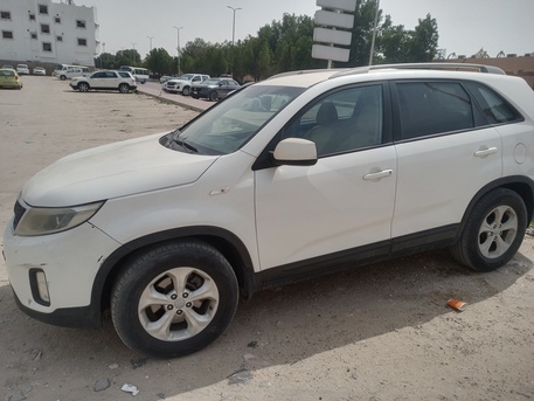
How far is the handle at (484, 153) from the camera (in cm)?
299.1
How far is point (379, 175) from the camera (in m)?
2.58
